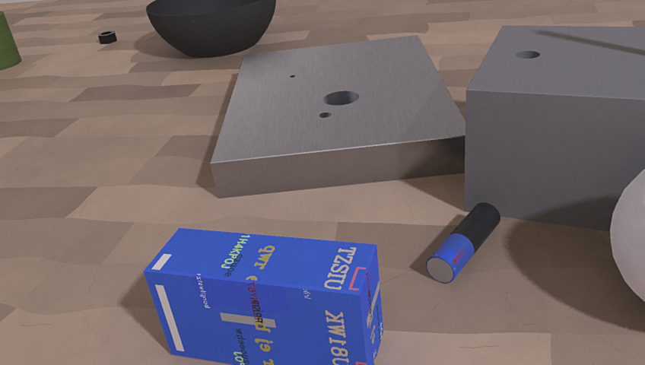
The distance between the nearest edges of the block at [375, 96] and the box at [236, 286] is 96 mm.
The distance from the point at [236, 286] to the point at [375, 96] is 217 mm.
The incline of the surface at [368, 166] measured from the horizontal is 90°.
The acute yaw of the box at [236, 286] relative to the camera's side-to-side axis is 16°.
